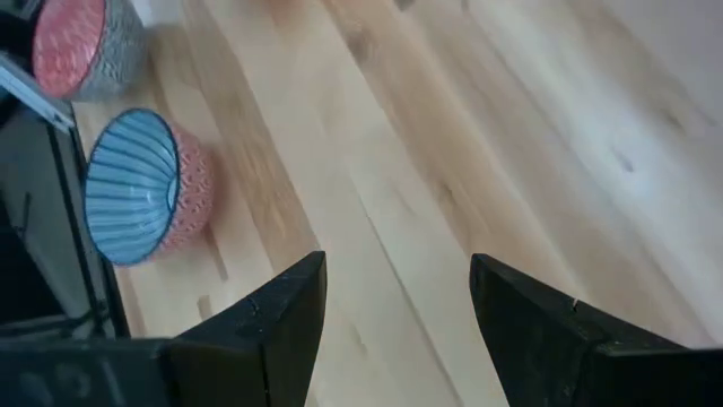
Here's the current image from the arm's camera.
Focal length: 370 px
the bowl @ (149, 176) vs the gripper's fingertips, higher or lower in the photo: Higher
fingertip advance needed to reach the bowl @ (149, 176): 208 millimeters
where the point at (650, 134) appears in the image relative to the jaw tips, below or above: Above
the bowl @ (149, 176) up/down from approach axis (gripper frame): 32 millimeters down
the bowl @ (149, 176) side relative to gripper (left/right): Left
